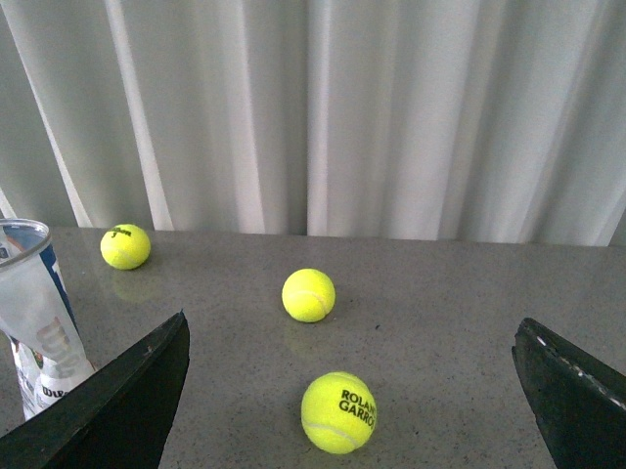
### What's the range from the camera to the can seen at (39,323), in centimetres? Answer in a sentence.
The depth of the can seen at (39,323) is 25.4 centimetres.

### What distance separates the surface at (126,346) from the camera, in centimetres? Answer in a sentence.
Measured from the camera, the surface at (126,346) is 46.5 centimetres away.

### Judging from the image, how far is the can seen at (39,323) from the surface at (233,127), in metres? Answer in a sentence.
The Euclidean distance from the can seen at (39,323) to the surface at (233,127) measures 0.438 metres.

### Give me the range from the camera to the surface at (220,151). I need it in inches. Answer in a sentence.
Measured from the camera, the surface at (220,151) is 26.1 inches away.

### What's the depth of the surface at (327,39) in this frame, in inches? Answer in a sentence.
The estimated depth of the surface at (327,39) from the camera is 20.6 inches.

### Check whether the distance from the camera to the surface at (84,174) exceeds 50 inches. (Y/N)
N

